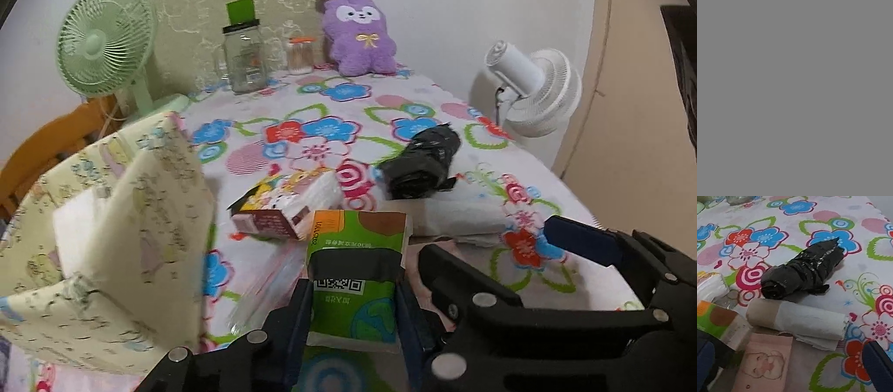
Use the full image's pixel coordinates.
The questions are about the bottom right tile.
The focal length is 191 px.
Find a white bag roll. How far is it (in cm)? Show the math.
Location: (798, 321)
Edge pixels: (792, 335), (799, 304)
Size in pixels = √((799 − 792)² + (335 − 304)²) = 32 px
True size ≈ 2.9 cm
Depth = focal length × true size / size in pixels = 191 × 2.9 / 32 = 17.3 cm
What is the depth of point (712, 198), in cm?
59.9
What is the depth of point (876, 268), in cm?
21.9
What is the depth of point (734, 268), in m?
0.261
